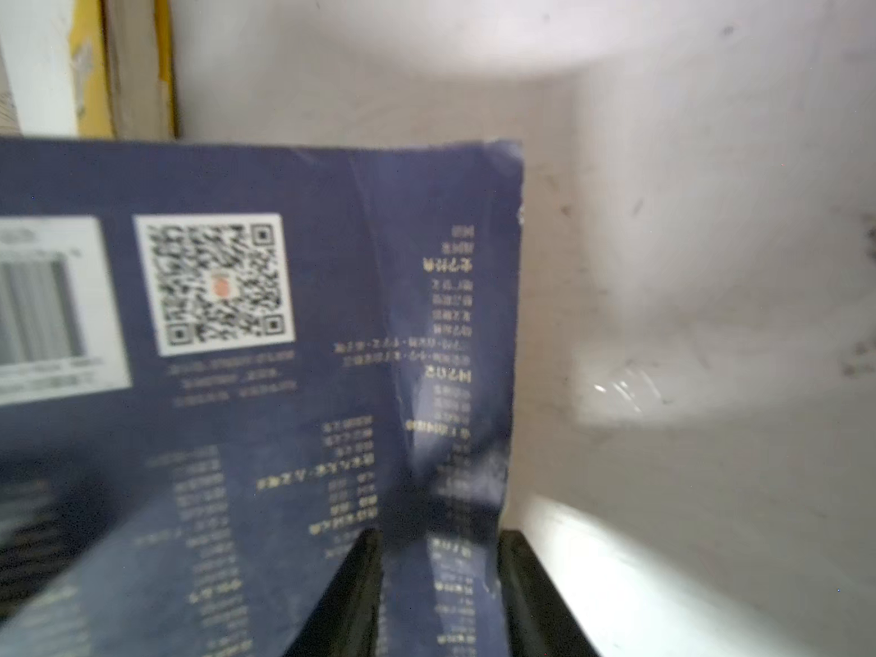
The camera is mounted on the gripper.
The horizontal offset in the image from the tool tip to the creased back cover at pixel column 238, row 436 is 0.043 m to the left.
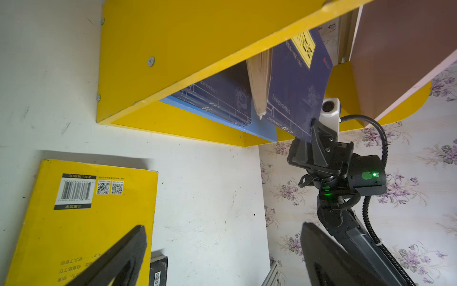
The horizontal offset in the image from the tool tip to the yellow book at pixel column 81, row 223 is 0.179 m to the left.
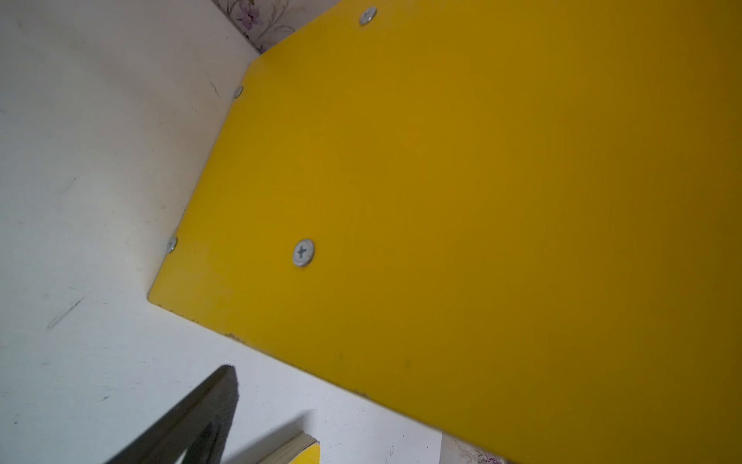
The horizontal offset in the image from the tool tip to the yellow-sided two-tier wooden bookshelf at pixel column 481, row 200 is 0.032 m to the right.
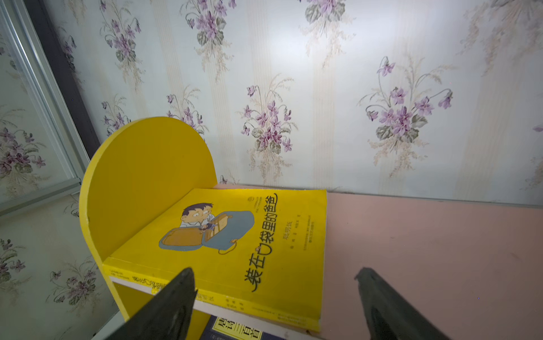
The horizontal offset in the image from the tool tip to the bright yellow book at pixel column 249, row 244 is 0.024 m to the left.
